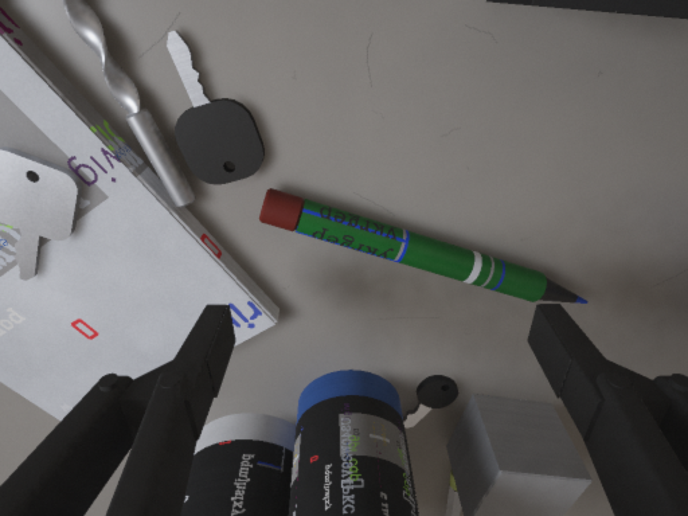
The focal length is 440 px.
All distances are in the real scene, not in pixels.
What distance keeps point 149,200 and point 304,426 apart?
112 millimetres

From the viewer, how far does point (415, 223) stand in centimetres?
16.4

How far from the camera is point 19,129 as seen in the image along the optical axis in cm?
13.4

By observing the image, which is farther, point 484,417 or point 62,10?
point 484,417

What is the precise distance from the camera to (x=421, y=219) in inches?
6.42

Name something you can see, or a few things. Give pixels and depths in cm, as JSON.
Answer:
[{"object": "key", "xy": [214, 126], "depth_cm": 14.0}, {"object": "marker", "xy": [409, 247], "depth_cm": 15.6}]

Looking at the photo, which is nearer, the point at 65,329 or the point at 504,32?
the point at 504,32

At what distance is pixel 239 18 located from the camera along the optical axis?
12.7 centimetres

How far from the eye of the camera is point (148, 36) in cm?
12.9

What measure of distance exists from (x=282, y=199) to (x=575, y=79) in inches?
4.00

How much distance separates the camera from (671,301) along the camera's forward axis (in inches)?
7.32

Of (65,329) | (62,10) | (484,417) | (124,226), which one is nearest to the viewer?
(62,10)

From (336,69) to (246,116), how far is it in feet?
0.10

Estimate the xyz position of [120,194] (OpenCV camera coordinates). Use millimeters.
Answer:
(-75, -21, 145)

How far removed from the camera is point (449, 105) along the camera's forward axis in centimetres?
14.2

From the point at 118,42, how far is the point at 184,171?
0.04m

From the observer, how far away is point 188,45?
0.427ft

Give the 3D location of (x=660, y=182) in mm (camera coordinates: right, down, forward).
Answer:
(114, -27, 157)
